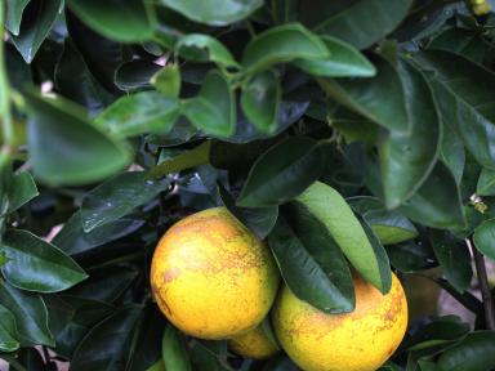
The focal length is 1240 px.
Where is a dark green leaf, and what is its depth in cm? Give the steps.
Location: (410, 143)
Opposite edges: (398, 205), (420, 72)
Span in the image = √((420 − 398)² + (205 − 72)²) = 135 px
Physical span ≈ 6.5 cm
Depth = focal length × physical span ÷ span in the image = 1240 × 6.5 ÷ 135 = 59.7 cm
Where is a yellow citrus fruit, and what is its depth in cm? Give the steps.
Location: (342, 331)
Opposite edges: (279, 340), (406, 322)
Span in the image = √((406 − 279)² + (340 − 322)²) = 128 px
Physical span ≈ 8.1 cm
Depth = focal length × physical span ÷ span in the image = 1240 × 8.1 ÷ 128 = 78.5 cm
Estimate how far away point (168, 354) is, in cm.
89.0
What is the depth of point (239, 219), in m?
0.740
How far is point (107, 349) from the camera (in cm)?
87.8
